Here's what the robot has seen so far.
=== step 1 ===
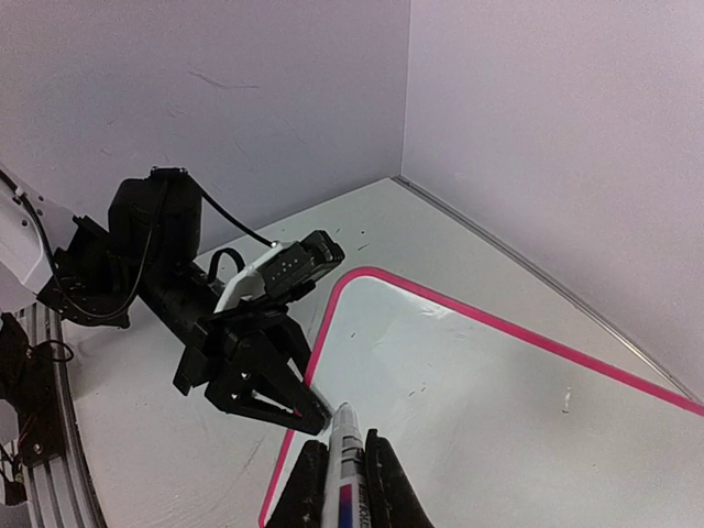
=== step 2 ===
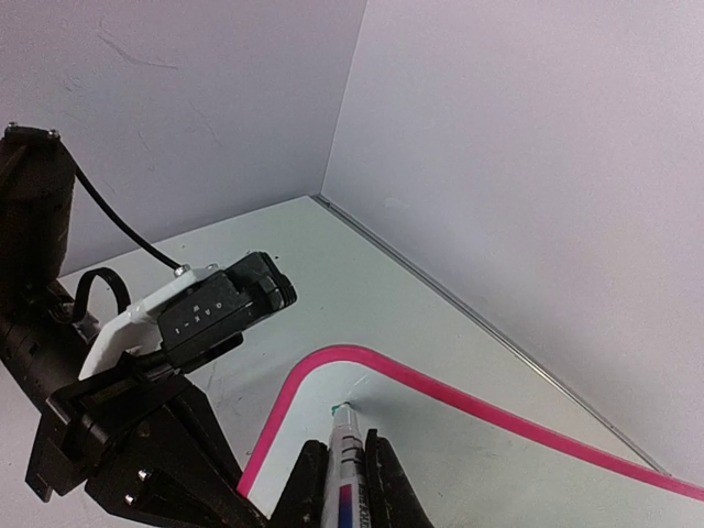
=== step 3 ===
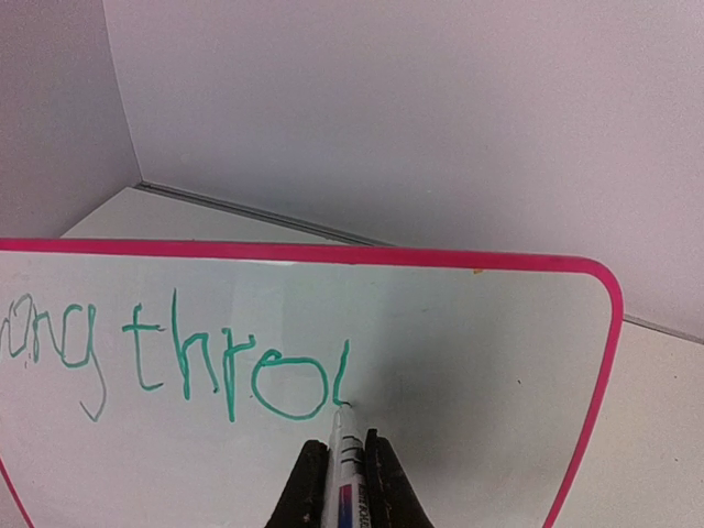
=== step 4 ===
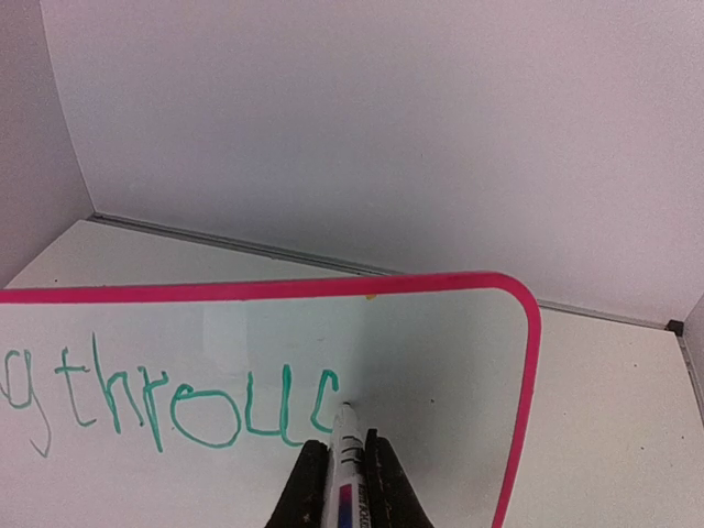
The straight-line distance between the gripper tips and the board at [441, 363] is six centimetres.
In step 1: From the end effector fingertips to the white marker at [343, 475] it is two centimetres.
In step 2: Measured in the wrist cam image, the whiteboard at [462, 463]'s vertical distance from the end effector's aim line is four centimetres down.
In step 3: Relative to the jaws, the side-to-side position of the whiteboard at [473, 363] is five centimetres right.
